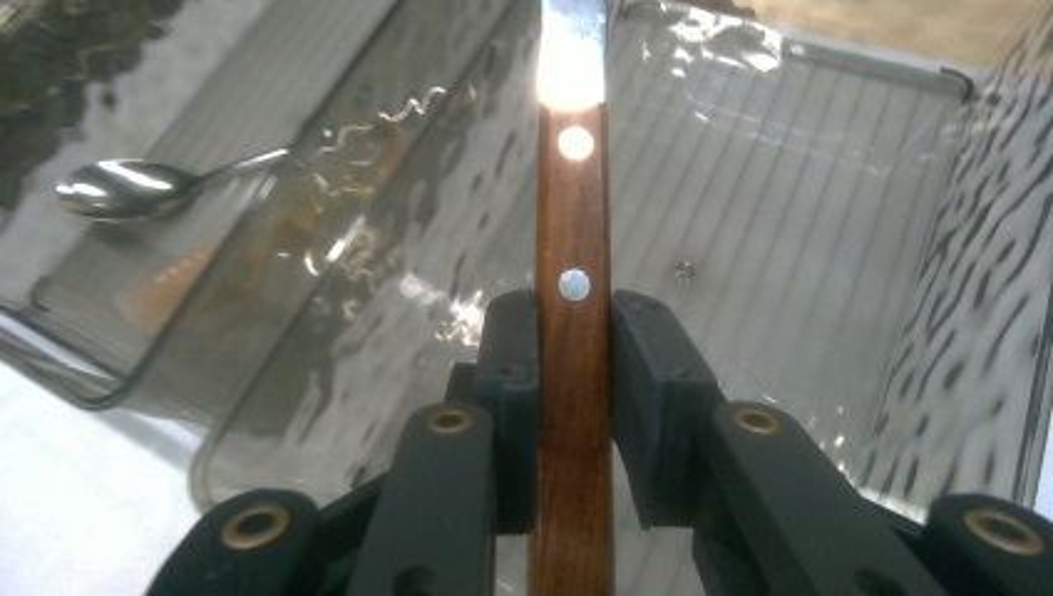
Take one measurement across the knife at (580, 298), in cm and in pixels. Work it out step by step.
Real span ≈ 1.2 cm
Opposite edges: (537, 298), (609, 298)
Span in pixels = 609 - 537 = 72 px
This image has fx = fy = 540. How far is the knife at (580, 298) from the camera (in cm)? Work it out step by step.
Depth = focal length * real span / span in pixels = 540 * 1.2 / 72 = 9.0 cm
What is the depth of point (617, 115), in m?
0.234
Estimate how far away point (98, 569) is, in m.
0.193
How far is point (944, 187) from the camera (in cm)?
20.3
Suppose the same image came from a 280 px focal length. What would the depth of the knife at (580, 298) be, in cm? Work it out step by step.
Depth = focal length * real span / span in pixels = 280 * 1.2 / 72 = 4.7 cm
